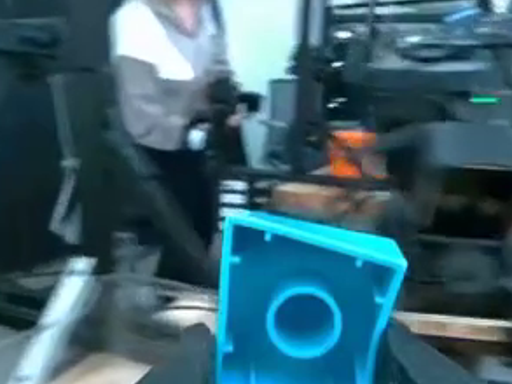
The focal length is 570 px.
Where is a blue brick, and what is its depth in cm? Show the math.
Pixel: (306, 316)
Endpoints: (219, 301), (381, 334)
Size in the image = √((381 - 219)² + (334 - 301)²) = 165 px
Physical size ≈ 2.9 cm
Depth = focal length × physical size / size in the image = 570 × 2.9 / 165 = 10.0 cm
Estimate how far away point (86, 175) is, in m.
0.567
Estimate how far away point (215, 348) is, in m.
0.098
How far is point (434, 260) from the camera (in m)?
0.259
